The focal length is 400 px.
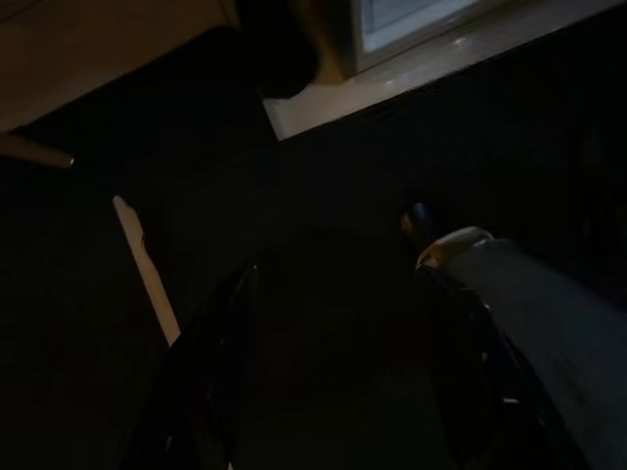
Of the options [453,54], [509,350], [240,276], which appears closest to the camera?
[509,350]

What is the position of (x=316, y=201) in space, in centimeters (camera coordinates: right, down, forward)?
(-0.1, -4.8, 58.7)

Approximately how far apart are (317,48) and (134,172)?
330 mm

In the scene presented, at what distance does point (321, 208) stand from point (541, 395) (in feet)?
1.72

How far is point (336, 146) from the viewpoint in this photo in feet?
1.90

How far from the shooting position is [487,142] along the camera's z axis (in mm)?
553

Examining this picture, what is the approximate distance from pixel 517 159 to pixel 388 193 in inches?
7.11

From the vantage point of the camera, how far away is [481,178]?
21.89 inches

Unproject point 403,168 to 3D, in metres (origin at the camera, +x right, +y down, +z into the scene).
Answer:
(0.122, -0.093, 0.570)

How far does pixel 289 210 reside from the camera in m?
0.59

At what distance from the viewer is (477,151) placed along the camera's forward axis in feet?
1.82

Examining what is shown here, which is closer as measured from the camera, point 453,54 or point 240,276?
point 240,276

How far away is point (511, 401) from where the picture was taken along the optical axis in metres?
0.07

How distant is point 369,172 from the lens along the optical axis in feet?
1.89

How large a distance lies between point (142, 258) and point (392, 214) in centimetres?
38.3

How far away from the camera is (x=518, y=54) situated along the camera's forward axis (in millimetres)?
539

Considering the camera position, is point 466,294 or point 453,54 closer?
point 466,294

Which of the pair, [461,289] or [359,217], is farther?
[359,217]

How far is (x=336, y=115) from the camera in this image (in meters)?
0.58

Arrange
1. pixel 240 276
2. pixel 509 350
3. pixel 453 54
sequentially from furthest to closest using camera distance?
pixel 453 54
pixel 240 276
pixel 509 350

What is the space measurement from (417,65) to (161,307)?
51.8cm

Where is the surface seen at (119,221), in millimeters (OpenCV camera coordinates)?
(-306, -19, 614)

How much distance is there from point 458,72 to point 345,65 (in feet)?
0.51
